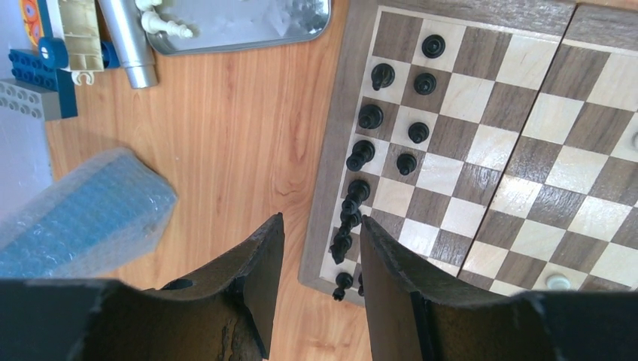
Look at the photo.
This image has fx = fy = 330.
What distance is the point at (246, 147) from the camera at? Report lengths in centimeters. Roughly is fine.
33
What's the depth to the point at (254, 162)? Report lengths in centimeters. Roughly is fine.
34
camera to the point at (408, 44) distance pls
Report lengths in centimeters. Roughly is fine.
23
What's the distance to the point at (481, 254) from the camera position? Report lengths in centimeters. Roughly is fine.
27
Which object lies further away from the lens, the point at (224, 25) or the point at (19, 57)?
point at (19, 57)
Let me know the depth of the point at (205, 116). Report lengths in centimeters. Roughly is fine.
34
